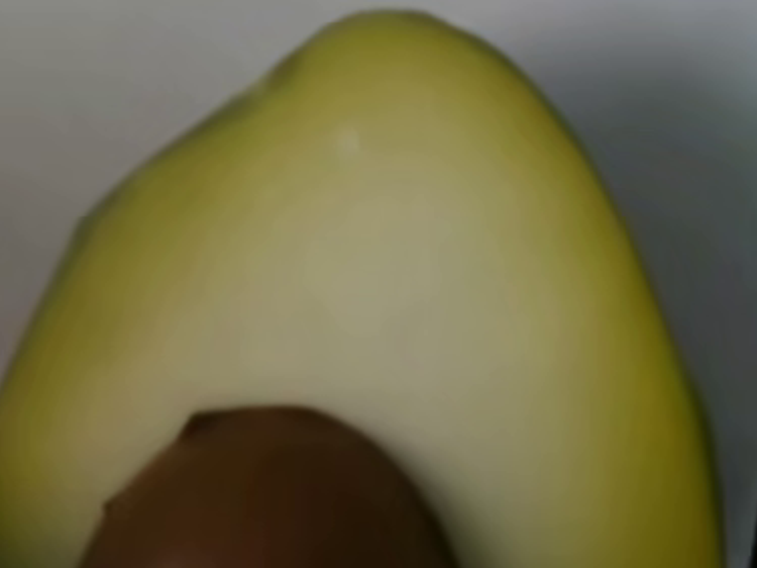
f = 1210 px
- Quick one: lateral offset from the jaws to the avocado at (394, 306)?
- right: 1 cm
